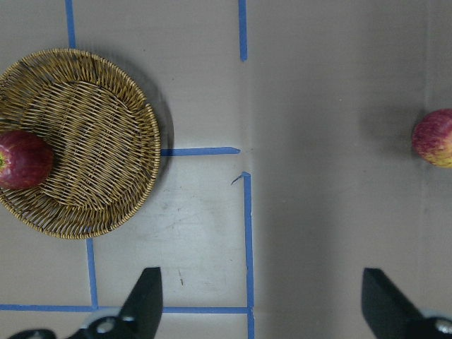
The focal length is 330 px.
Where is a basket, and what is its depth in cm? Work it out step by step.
Pixel: (66, 95)
Opposite edges: (80, 51), (80, 238)
Size in pixels = 238 - 51 = 187 px
Actual size ≈ 24.3 cm
Distance from the camera = focal length * actual size / size in pixels = 330 * 24.3 / 187 = 42.9 cm
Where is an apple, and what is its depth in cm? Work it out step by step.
Pixel: (25, 155)
Opposite edges: (26, 131), (26, 188)
Size in pixels = 188 - 131 = 57 px
Actual size ≈ 7.3 cm
Distance from the camera = focal length * actual size / size in pixels = 330 * 7.3 / 57 = 42.3 cm
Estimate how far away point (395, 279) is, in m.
0.461
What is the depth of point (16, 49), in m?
0.451
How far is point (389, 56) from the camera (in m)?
0.422
